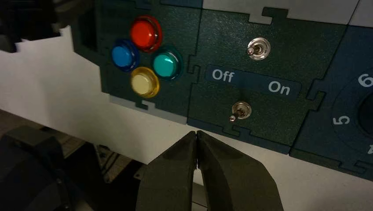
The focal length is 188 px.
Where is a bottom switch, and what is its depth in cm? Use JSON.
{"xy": [239, 111], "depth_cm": 16.7}
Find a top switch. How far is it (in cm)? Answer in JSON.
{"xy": [258, 48], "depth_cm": 14.4}
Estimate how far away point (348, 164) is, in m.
0.152
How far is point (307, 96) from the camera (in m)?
0.145
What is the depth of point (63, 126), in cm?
43.5
